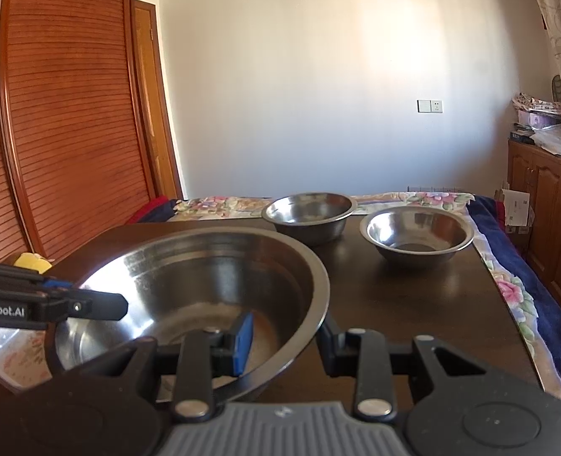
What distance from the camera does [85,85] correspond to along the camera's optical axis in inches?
35.95

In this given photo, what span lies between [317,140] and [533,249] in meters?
1.502

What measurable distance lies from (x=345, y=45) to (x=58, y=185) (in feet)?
5.688

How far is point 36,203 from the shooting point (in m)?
0.766

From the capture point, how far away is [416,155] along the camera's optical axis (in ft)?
5.911

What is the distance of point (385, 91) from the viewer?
171.3 cm

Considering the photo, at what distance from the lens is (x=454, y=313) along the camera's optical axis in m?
0.220

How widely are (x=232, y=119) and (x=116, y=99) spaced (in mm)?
1065

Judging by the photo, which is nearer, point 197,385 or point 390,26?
point 197,385

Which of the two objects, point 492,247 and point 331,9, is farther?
point 331,9

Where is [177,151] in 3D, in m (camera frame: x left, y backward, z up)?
(0.801, -2.275, 0.602)

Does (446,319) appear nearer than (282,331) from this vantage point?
No

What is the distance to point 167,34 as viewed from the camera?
1923 millimetres

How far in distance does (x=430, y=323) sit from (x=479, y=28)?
209.0cm

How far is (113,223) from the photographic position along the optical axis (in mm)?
1115

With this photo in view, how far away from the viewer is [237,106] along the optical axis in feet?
6.615

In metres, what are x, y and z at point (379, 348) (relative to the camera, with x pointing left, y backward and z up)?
(-0.027, -0.077, -0.033)

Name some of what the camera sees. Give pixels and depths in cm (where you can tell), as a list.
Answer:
- slatted wooden door (53, 116): 79.5 cm
- white floral dish (11, 347)
